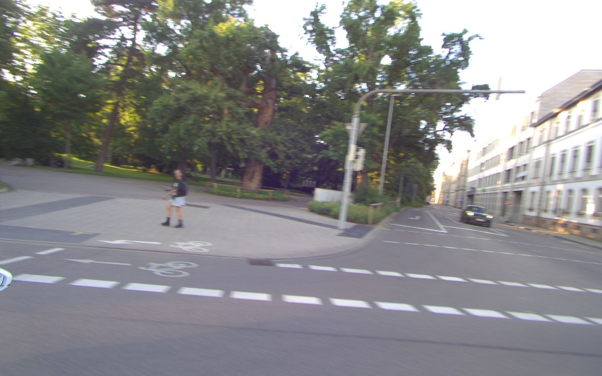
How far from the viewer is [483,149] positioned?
2832 inches

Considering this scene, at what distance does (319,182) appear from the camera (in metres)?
54.3

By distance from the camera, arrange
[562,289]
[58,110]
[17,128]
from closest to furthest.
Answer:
[562,289], [58,110], [17,128]

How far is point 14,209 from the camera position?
8420 millimetres

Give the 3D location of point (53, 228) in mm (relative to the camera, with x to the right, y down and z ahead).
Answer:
(-5687, 700, 7065)

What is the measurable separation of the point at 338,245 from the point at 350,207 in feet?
27.3

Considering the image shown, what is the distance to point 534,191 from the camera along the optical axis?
36769 millimetres

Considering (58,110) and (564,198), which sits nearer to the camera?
(58,110)

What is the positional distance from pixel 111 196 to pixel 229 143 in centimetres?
845

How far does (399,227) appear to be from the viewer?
15543 millimetres

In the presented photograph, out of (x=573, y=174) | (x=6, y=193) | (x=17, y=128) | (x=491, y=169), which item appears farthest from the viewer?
(x=491, y=169)

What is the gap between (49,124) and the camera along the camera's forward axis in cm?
3545

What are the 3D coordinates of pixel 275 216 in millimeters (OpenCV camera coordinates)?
(-1183, 848, 13655)

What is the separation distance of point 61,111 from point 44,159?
14243 mm

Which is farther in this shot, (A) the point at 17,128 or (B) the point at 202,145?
(A) the point at 17,128

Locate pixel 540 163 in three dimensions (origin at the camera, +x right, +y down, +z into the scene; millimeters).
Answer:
(27558, -3659, 35784)

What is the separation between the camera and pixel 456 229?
1857cm

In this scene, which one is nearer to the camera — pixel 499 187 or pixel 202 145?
pixel 202 145

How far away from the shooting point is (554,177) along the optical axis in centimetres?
3229

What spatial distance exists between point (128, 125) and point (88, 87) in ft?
79.8

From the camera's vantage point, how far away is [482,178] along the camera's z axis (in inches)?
2635

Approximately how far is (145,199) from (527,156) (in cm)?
4576

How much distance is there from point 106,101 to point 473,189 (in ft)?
242
